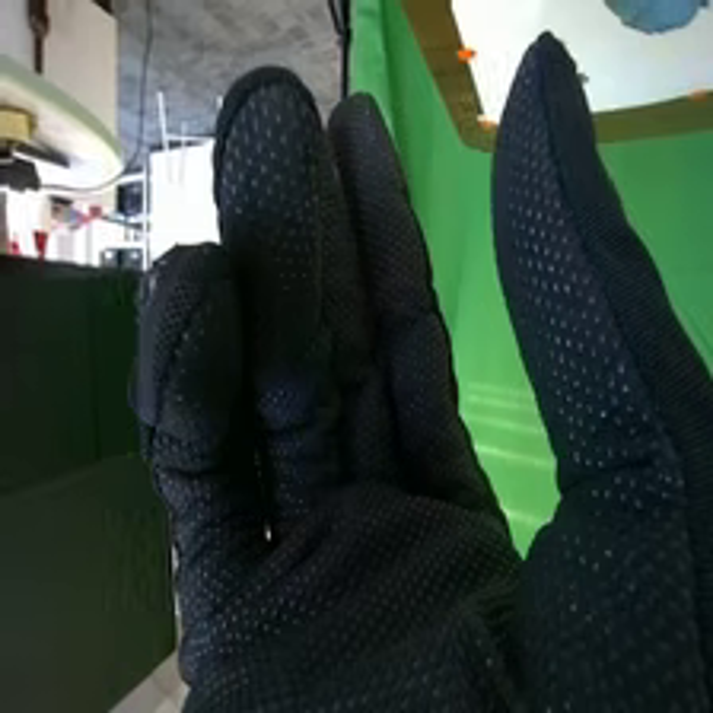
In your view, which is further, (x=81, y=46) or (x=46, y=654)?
(x=81, y=46)

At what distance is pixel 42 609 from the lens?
0.415 metres

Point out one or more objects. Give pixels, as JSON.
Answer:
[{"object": "blue flower", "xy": [657, 14]}]

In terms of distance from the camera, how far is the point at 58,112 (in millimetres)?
367

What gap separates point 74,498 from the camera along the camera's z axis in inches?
17.31

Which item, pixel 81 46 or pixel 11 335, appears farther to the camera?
pixel 81 46

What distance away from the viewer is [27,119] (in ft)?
1.190

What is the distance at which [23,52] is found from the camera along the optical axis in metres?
1.430

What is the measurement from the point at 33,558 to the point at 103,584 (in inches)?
3.07

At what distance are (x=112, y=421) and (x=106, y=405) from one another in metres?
0.014

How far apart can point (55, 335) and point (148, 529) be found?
0.602ft

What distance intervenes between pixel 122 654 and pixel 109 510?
11.5 cm

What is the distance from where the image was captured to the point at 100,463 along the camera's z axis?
1.516 feet

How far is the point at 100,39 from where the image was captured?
5.711 ft

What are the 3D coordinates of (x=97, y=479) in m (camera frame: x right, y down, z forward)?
(-0.339, 0.091, 0.459)

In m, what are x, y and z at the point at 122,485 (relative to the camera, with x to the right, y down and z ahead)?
(-0.321, 0.100, 0.482)

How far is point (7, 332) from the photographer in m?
0.400
